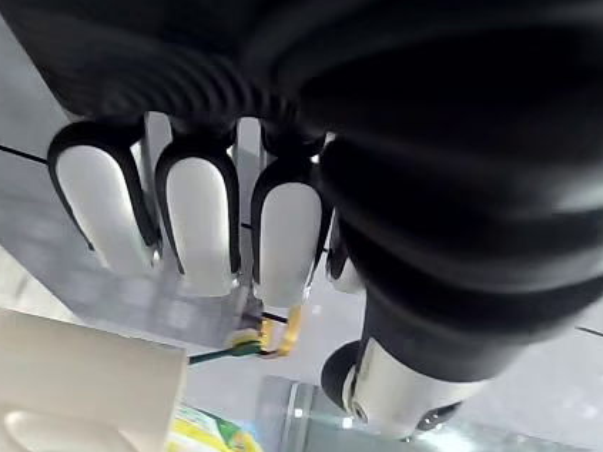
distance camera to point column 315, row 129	7.3 centimeters.
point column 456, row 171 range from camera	6.1 centimeters.
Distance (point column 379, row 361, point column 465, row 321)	3.3 centimeters.
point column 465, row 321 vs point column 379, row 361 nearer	Point column 465, row 321.
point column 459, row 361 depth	8.5 centimeters.
